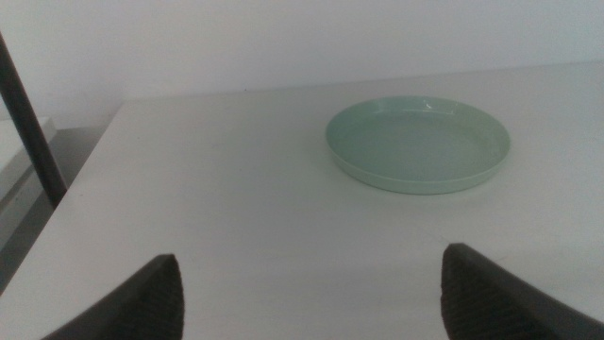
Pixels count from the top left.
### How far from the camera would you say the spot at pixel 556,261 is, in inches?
About 12.2 inches.

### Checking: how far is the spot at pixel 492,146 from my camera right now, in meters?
About 0.449 meters.

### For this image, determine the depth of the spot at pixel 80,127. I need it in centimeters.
About 65.2 centimeters.

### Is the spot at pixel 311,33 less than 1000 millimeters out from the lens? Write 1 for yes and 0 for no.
1

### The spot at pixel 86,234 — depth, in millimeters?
About 376 millimeters.

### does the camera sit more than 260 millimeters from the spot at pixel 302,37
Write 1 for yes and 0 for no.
1

